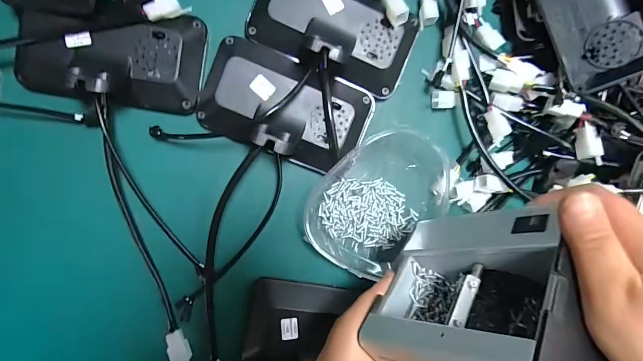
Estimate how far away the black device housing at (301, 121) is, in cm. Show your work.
Edges: (207, 76), (362, 137)
Actual size ≈ 15.3 cm
Apparent size = √((362 - 207)² + (137 - 76)²) = 167 px
Focal length ≈ 350 px
Distance from the camera = focal length · actual size / apparent size = 350 · 15.3 / 167 = 32.1 cm
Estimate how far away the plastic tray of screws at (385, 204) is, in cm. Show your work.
Edges: (320, 254), (435, 143)
Actual size ≈ 16.1 cm
Apparent size = √((435 - 320)² + (254 - 143)²) = 160 px
Distance from the camera = focal length · actual size / apparent size = 350 · 16.1 / 160 = 35.2 cm
